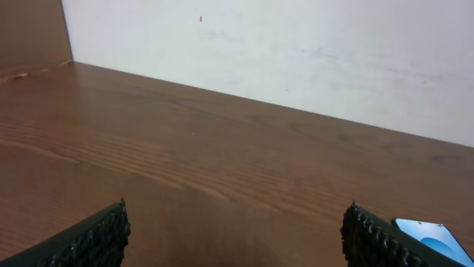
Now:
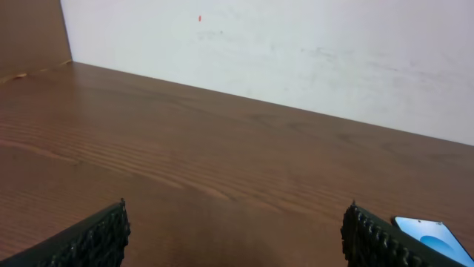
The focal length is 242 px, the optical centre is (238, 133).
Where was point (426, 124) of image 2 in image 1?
[426, 125]
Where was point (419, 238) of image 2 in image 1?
[420, 239]
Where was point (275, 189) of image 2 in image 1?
[275, 190]
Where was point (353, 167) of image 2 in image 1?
[353, 168]
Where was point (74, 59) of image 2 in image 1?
[75, 59]
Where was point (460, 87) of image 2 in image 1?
[460, 89]
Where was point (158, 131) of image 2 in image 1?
[159, 131]
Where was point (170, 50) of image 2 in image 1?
[171, 50]
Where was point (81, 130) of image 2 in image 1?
[82, 130]
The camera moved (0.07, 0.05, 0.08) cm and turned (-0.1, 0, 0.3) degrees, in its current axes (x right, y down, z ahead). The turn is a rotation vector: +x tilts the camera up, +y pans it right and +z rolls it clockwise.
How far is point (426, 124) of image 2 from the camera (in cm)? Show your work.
In image 1: (426, 125)
Lens distortion: small
Corrected for the turn = (426, 125) rotated by (0.1, 0, -0.3) degrees = (426, 124)
Shift in x = 426 − 426 = 0 px, too small to triangulate
Depth by eye ≈ 58.4 cm
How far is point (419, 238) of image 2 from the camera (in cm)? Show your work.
In image 1: (420, 239)
Lens distortion: small
Corrected for the turn = (420, 239) rotated by (0.1, 0, -0.3) degrees = (420, 238)
Shift in x = 420 − 419 = 1 px, too small to triangulate
Depth by eye ≈ 30.4 cm
